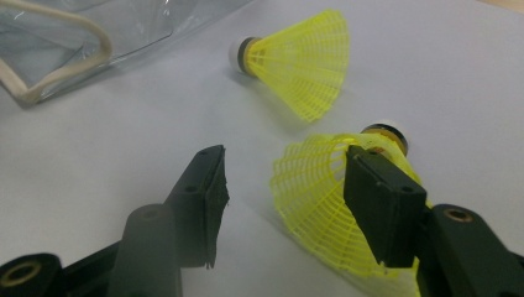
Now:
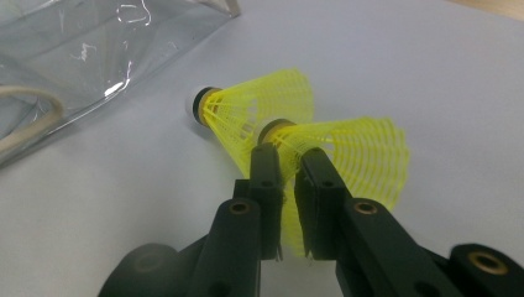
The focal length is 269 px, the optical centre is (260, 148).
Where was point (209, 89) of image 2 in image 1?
[252, 38]
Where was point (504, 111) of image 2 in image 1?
[509, 80]
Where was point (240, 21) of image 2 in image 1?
out of view
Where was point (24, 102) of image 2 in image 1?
[67, 47]
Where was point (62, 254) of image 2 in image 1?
[115, 168]
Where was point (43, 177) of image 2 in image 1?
[91, 108]
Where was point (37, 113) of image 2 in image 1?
[83, 55]
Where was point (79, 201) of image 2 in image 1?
[128, 128]
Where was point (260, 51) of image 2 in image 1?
[290, 22]
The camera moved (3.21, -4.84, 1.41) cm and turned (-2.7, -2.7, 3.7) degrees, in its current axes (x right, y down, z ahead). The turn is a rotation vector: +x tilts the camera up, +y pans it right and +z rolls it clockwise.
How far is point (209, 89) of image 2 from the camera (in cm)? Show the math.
In image 1: (252, 38)
Lens distortion: small
Corrected for the turn = (252, 38) rotated by (2.7, 2.7, -3.7) degrees = (257, 23)
Disparity in y = 23 - 89 = -66 px
Pixels from centre = 23 - 148 = -125 px
Depth = (focal length * move down - pixels from centre * move ahead) / disparity = (269 * (-4.84) - (-125) * 1.41) / (-66) = (-1301.96 - (-176.25)) / (-66) = -1125.71 / (-66) = 17.1 cm
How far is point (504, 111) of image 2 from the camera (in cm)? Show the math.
In image 1: (509, 80)
Lens distortion: small
Corrected for the turn = (509, 80) rotated by (2.7, 2.7, -3.7) degrees = (532, 45)
Disparity in y = 45 - 111 = -66 px
Pixels from centre = 45 - 148 = -103 px
Depth = (focal length * move down - pixels from centre * move ahead) / disparity = (269 * (-4.84) - (-103) * 1.41) / (-66) = (-1301.96 - (-145.23)) / (-66) = -1156.73 / (-66) = 17.5 cm
